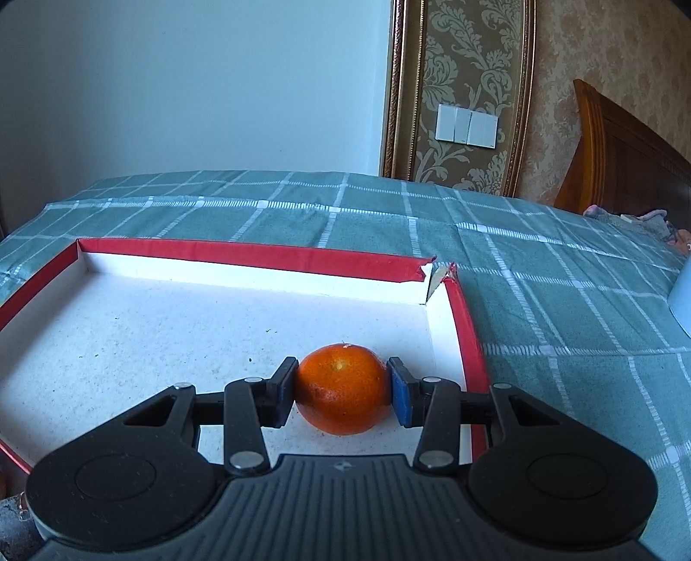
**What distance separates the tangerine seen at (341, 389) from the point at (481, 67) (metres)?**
That's roughly 0.807 m.

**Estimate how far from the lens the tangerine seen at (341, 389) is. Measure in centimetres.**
That's 11.5 cm.

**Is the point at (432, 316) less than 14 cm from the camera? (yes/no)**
No

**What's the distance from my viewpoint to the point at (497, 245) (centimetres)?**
Somewhere near 32.6 cm.

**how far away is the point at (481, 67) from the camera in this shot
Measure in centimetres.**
Approximately 58.7 cm.

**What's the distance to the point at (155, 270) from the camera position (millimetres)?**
Close to 227 mm.

